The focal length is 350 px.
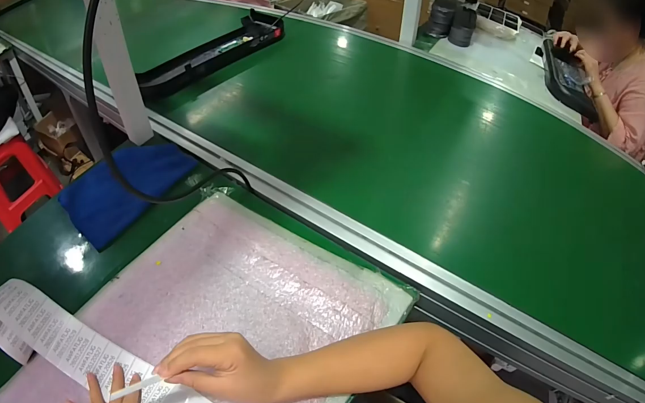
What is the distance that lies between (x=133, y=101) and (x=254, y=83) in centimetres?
33.4

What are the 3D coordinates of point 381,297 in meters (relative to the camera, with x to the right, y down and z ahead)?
(0.078, 0.123, 0.435)

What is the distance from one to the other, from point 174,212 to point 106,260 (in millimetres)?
133

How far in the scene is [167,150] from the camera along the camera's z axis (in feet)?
1.944

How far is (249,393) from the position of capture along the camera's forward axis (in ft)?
0.938

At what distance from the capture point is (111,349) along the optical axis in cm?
35.7

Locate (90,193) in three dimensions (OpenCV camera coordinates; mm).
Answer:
(-402, -11, 516)

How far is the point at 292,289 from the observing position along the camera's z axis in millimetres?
436

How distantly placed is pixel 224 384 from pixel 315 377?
3.57 inches

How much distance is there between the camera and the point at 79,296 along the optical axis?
40.2 centimetres

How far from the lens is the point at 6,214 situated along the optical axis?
1.250 metres

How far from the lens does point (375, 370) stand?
0.336 m

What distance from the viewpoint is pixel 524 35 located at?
1.208 meters

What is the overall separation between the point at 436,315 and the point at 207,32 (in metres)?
1.721

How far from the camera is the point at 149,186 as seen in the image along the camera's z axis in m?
0.517

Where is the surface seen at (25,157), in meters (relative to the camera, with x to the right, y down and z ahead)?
(-1.485, -0.212, 1.288)

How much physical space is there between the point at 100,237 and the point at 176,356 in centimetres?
31.6
